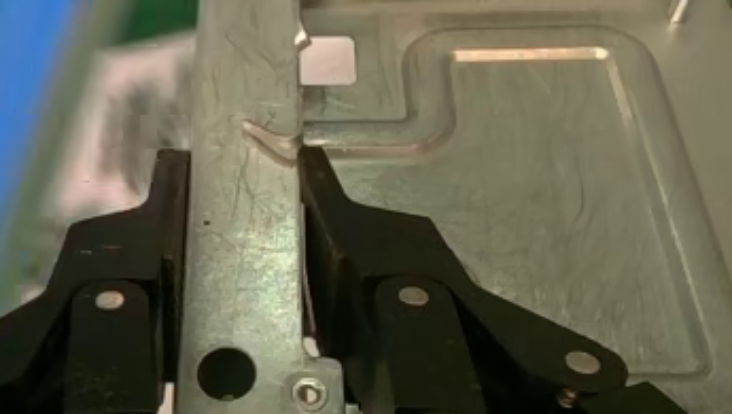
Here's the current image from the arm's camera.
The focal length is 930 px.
<question>Along the viewing direction, how far away is pixel <531, 357>? Tell me briefly.</question>
<answer>Looking through the camera, pixel <531, 357> is about 116 mm away.</answer>
<question>What is the direct line distance between pixel <49, 94> and pixel <147, 71>? Tell me briefly.</question>
<answer>From pixel <49, 94> to pixel <147, 71> it is 642 mm.</answer>
<question>Along the viewing direction, how far away is pixel <35, 32>? Tell me briefly.</question>
<answer>Along the camera's viewing axis, pixel <35, 32> is 278 mm out.</answer>
<question>Pixel <49, 94> or pixel <223, 105>, which one's closer? Tell me briefly.</question>
<answer>Out of pixel <223, 105> and pixel <49, 94>, closest to the camera is pixel <223, 105>.</answer>
<question>How far away does pixel <147, 71> sit from the point where this was shot? Tell me briefly.</question>
<answer>Relative to the camera, pixel <147, 71> sits at a depth of 896 mm.</answer>
